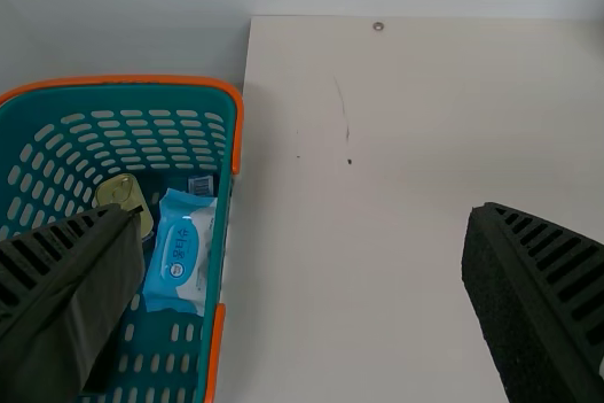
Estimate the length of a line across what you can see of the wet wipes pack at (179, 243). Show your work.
Physical span ≈ 14.3 cm
Edge pixels: (172, 309), (185, 193)
Span in pixels = √((185 − 172)² + (309 − 193)²) = 117 px
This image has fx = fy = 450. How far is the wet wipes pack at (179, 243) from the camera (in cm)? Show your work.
Distance = focal length × physical span ÷ span in pixels = 450 × 14.3 ÷ 117 = 55.0 cm
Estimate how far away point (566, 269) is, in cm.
8.7
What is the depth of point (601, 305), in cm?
7.7
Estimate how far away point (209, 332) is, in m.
0.355
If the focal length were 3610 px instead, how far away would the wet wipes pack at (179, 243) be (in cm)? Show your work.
Distance = focal length × physical span ÷ span in pixels = 3610 × 14.3 ÷ 117 = 441.2 cm
